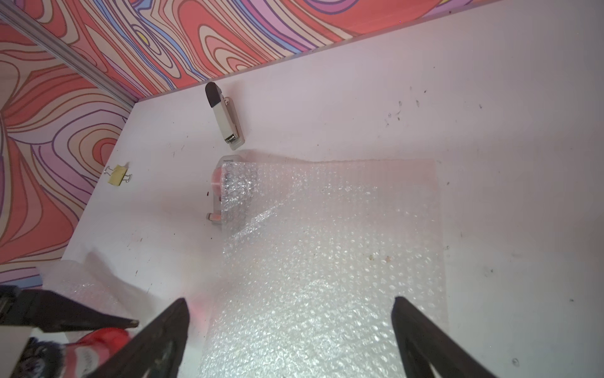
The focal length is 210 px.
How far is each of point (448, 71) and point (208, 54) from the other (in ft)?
1.754

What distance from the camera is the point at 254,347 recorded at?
28.6 cm

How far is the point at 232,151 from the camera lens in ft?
1.459

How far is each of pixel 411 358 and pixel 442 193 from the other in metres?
0.240

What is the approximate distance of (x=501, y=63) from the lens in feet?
0.983

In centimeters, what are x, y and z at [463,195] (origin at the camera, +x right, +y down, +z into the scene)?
(20.8, 0.8, 25.8)

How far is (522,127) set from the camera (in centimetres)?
26.1

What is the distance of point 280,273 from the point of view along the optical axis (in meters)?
0.309

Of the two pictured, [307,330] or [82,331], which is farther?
[307,330]

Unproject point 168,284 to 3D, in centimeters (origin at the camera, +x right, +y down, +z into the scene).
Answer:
(-22.6, 16.1, 38.2)

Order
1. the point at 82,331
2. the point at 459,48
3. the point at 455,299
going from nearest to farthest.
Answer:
the point at 82,331 → the point at 455,299 → the point at 459,48

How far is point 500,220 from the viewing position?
23.5 cm

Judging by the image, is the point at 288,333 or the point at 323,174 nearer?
the point at 288,333

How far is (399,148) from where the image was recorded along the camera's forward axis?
0.310 m

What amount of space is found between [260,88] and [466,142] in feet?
1.315

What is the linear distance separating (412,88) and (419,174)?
142mm

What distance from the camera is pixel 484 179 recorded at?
256mm
